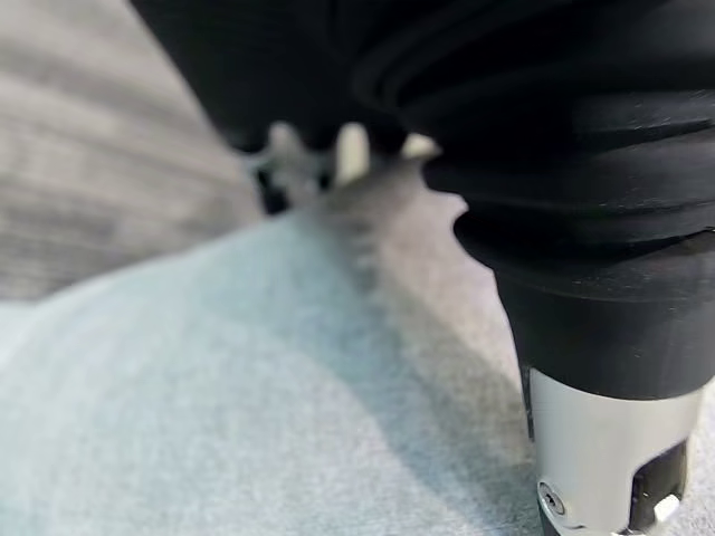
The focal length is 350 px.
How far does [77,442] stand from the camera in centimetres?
11.6

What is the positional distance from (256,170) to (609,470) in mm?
158

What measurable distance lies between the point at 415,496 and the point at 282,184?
5.86 inches

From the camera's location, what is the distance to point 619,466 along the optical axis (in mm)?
74

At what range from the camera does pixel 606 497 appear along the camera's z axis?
0.274ft

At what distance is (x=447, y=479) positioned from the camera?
114 millimetres

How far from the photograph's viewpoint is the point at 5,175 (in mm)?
346

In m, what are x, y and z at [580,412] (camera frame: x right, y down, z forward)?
(0.045, 0.026, 0.074)

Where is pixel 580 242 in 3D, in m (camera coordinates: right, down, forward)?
(0.036, -0.008, 0.059)

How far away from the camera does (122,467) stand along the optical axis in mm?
112

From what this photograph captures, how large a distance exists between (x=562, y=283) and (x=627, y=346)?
0.018 m

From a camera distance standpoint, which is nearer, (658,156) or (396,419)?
(658,156)

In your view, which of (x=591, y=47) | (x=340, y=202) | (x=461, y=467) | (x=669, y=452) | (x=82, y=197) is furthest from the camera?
(x=82, y=197)

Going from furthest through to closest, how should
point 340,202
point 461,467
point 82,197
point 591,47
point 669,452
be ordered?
point 82,197 → point 340,202 → point 461,467 → point 669,452 → point 591,47

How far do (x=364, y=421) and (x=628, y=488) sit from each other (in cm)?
7.3

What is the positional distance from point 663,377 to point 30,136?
544 millimetres

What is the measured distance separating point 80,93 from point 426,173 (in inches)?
21.06

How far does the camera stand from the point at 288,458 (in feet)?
0.373

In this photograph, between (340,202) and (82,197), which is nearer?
(340,202)

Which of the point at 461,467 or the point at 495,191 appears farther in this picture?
the point at 461,467

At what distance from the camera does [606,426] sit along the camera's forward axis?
0.236 ft

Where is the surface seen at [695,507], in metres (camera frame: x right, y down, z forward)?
(0.100, 0.067, 0.104)

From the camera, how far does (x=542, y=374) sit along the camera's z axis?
0.078 meters
